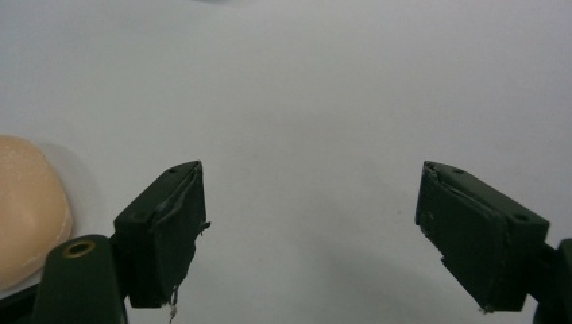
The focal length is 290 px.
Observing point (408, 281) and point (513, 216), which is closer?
point (513, 216)

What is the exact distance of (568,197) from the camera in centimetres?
15.2

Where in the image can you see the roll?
[27, 208]

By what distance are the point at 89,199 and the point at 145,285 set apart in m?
0.123

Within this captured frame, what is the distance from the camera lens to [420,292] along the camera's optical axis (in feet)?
0.426

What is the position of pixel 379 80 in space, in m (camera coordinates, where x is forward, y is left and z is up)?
(0.206, -0.066, 0.057)

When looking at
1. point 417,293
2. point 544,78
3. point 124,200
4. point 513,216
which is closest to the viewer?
point 513,216

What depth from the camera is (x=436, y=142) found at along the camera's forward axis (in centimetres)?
17.5

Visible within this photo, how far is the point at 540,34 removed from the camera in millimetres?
232

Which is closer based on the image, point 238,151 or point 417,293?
point 417,293

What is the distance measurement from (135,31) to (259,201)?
0.660 ft

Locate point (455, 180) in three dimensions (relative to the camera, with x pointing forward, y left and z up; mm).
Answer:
(80, -46, -5)

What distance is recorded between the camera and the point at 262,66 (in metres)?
0.219

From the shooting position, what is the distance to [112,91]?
0.691 feet

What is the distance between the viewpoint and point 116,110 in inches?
7.85

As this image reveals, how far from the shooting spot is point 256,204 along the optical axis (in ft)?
0.513

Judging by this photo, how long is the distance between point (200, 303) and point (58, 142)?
14.2 centimetres

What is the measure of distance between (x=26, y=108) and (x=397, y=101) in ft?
0.844
